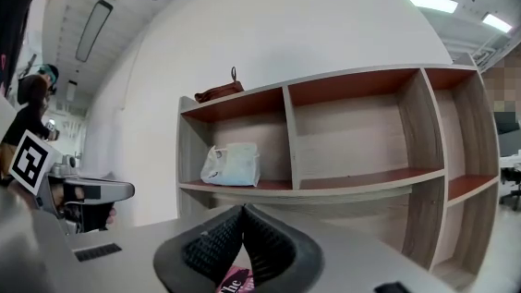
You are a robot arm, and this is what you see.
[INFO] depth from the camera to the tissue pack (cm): 31
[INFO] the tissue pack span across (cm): 10
